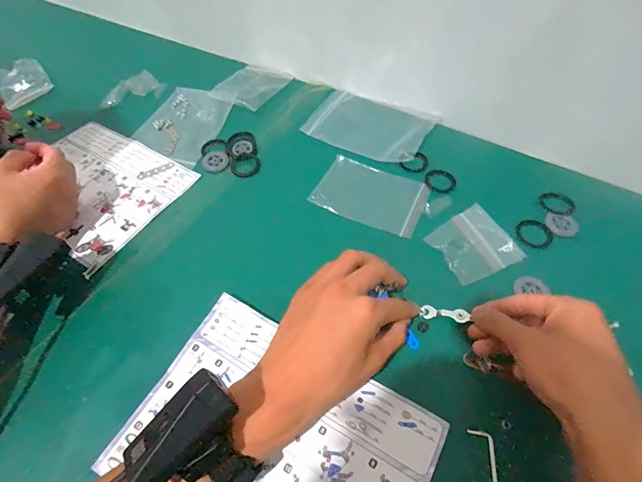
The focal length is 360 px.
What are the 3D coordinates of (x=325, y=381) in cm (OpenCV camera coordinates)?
(0.3, 10.4, 26.6)

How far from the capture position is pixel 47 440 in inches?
12.52

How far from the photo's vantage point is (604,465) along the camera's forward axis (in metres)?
0.203

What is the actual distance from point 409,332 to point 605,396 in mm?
150

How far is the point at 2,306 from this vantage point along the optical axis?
0.312 meters

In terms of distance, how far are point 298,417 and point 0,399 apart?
26.1cm

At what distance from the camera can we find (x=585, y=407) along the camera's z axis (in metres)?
0.219

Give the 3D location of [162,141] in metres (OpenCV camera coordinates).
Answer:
(-0.228, -0.143, 0.517)

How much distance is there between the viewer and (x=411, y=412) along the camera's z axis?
29.6cm

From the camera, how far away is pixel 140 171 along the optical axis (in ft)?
1.568

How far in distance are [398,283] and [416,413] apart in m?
0.111

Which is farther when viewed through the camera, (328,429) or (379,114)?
(379,114)

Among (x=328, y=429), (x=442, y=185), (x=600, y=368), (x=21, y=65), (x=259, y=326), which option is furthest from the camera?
(x=21, y=65)

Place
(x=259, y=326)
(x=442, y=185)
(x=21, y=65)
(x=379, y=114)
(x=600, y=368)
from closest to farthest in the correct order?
(x=600, y=368) → (x=259, y=326) → (x=442, y=185) → (x=379, y=114) → (x=21, y=65)

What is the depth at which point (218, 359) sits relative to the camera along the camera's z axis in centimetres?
32.6

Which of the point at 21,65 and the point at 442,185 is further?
the point at 21,65

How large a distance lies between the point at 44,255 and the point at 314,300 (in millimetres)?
254

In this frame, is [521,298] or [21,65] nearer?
[521,298]

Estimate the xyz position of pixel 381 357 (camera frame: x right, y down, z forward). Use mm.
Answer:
(50, 96, 296)

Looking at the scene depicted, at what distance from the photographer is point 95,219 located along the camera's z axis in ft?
1.411

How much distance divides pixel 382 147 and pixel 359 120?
63 mm

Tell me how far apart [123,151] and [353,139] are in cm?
31.9

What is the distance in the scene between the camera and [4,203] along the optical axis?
34.5 cm
